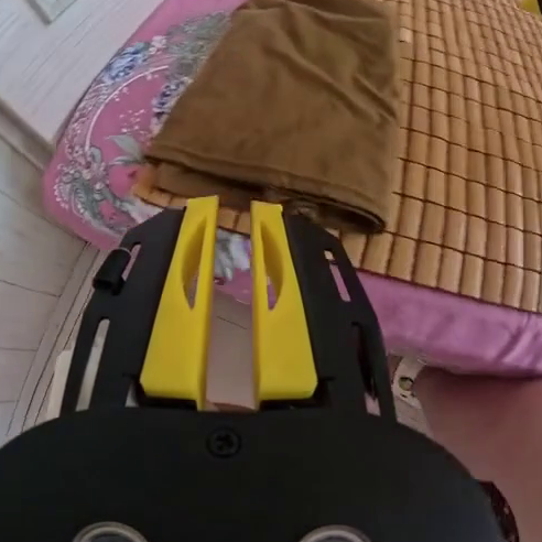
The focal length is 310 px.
**Check: pixel (344, 131) nearer than 0.2 m to camera?**
no

**Measure the straight-line distance from pixel (408, 340) to the brown long sleeve at (293, 101). Answer in m.**
As the crow flies, pixel (408, 340) to the brown long sleeve at (293, 101) is 0.305 m.

**camera to the brown long sleeve at (293, 101) distance pls
Answer in m.**
The photo places the brown long sleeve at (293, 101) at a depth of 0.335 m.

